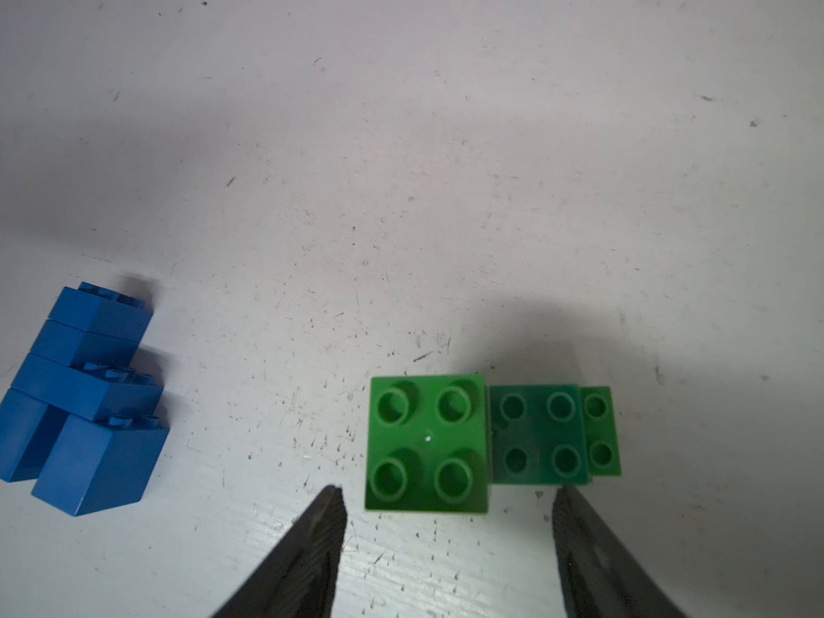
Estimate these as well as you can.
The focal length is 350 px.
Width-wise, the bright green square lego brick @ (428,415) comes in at 3 cm.
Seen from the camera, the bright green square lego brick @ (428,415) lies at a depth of 9 cm.
